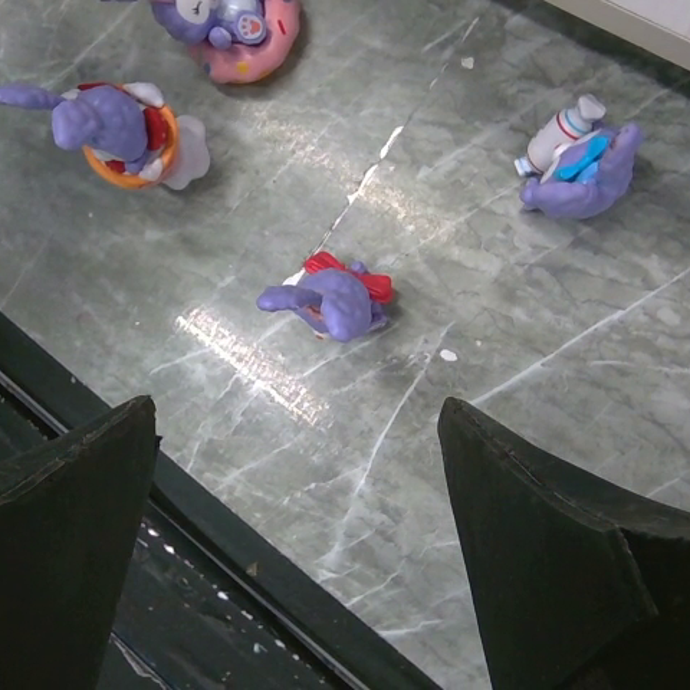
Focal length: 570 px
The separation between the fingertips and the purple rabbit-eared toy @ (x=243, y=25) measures 21.1 centimetres.
